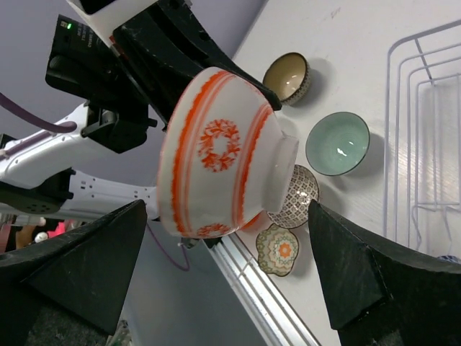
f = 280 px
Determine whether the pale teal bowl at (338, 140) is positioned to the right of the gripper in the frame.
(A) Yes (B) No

(A)

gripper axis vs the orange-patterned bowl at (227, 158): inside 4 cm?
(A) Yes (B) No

(A)

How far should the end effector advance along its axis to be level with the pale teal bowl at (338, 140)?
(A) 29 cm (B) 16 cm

(A)

